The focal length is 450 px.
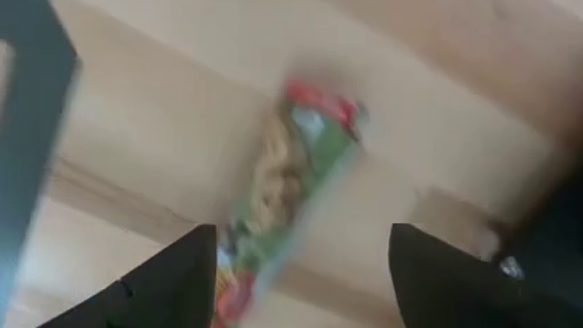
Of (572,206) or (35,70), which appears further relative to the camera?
(572,206)

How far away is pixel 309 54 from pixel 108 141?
9.3cm

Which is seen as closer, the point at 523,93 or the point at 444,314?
the point at 444,314

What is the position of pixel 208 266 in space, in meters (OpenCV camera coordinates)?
(-0.017, 0.021, 0.092)

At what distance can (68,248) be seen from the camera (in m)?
0.208

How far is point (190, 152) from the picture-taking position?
0.193 meters

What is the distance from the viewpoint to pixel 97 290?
21.9cm

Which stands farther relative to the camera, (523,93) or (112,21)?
(523,93)

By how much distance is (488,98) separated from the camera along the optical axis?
0.193 m

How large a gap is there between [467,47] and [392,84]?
0.107ft

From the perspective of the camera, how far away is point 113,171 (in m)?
0.194

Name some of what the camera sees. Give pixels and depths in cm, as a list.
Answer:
- tan-brown bar [274,196]: 18.8 cm

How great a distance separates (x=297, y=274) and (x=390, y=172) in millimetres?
69

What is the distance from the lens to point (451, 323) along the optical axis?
7.9 centimetres

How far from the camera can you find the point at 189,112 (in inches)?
7.31

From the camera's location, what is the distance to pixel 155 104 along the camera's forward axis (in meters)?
0.183

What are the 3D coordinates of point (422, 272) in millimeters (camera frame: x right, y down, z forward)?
(25, 21, 90)

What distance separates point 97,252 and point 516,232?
202 millimetres
